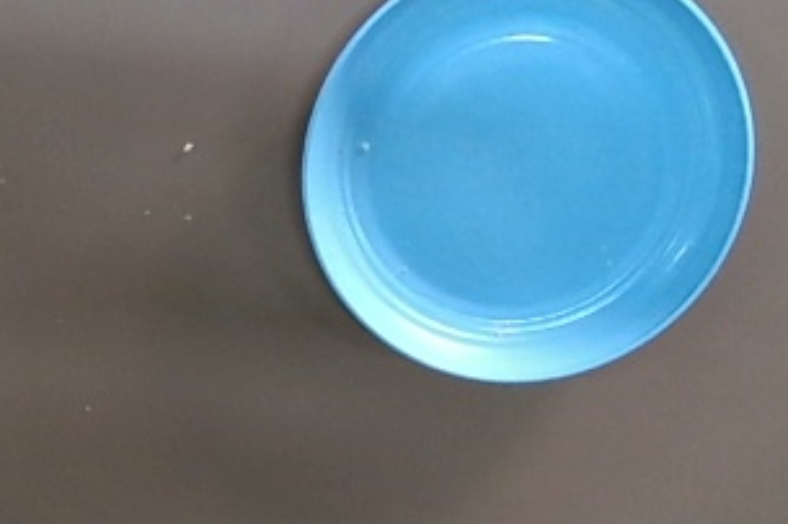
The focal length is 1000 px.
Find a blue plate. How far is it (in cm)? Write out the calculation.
Position in the image: (528, 166)
Opposite edges: (365, 326), (690, 1)
Apparent size = sqrt((690 - 365)^2 + (326 - 1)^2) = 460 px
Real size ≈ 19.7 cm
Distance = focal length * real size / apparent size = 1000 * 19.7 / 460 = 42.8 cm
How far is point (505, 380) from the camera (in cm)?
46.9
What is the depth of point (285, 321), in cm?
48.5
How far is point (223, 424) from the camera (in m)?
0.50
